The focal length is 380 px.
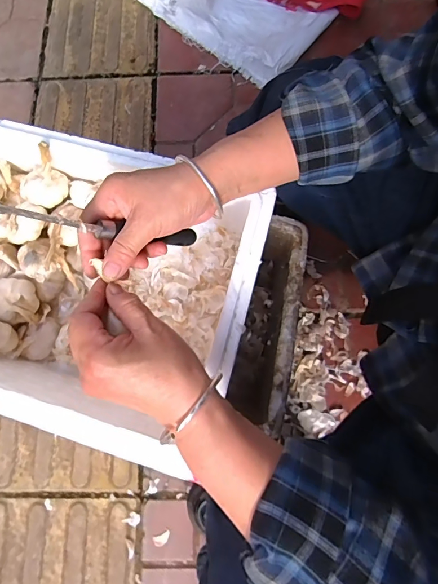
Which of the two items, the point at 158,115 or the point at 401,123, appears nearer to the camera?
the point at 401,123

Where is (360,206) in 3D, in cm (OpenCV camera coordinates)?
(15.8, -10.1, 41.5)

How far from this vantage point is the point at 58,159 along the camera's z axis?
0.447 metres

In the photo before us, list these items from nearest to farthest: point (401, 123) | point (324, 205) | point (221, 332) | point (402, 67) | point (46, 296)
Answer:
point (402, 67) < point (401, 123) < point (221, 332) < point (324, 205) < point (46, 296)

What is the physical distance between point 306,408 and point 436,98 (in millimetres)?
629

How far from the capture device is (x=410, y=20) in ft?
2.999

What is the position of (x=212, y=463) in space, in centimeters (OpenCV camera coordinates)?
(-0.5, 10.7, 27.6)

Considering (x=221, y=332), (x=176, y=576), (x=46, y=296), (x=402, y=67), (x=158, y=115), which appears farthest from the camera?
(x=158, y=115)

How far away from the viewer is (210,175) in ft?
0.938

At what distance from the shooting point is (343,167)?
31.7cm

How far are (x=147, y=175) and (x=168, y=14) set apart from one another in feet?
2.804

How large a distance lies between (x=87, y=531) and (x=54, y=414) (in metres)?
0.515

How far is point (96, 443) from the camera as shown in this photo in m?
0.376

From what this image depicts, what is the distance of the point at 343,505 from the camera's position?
277mm

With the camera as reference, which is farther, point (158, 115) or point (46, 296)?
point (158, 115)

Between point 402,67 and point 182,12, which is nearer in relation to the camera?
point 402,67

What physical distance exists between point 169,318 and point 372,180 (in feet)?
0.991

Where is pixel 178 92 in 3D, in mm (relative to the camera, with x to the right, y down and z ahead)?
(-102, -505, 858)

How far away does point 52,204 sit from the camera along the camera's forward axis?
47.3 cm

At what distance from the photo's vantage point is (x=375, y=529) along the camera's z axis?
0.275 metres

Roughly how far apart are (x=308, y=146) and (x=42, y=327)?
404mm

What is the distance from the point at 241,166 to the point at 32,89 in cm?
87.3

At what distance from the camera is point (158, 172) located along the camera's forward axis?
0.283 meters
